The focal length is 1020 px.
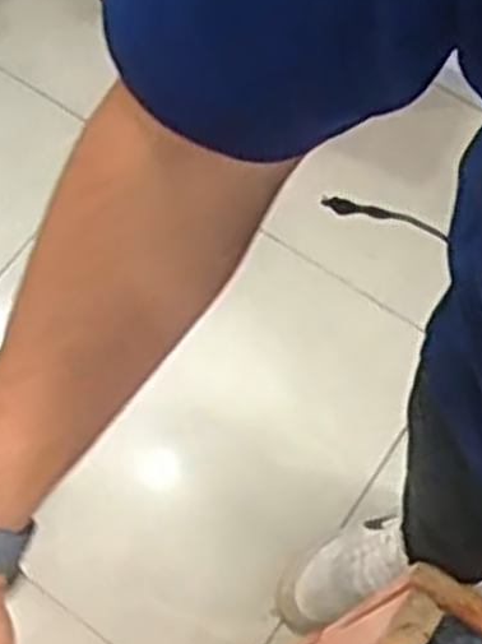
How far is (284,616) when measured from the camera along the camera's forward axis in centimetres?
137.4

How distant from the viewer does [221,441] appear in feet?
4.534

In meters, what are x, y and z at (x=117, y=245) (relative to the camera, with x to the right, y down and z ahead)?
(-0.051, -0.032, 0.419)

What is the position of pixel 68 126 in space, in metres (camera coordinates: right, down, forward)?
(-0.305, -0.346, 1.761)

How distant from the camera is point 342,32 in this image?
0.322 m

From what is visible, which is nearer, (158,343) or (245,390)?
(158,343)

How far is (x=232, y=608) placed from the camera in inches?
53.93

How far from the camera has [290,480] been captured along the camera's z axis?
1.421 meters

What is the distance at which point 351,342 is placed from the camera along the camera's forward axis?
56.61 inches

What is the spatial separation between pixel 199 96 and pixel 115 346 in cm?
12.2

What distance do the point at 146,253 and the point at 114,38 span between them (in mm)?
90

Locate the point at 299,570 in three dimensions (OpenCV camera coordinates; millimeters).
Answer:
(74, 330, 1394)

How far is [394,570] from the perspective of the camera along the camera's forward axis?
1.335 m

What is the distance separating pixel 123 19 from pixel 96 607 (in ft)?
3.405

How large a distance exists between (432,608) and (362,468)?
827 mm

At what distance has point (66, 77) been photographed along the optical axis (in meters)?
1.759

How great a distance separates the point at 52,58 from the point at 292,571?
96.8cm

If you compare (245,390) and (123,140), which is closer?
(123,140)

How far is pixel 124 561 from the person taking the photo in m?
1.319

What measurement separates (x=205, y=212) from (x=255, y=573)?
103.3 centimetres
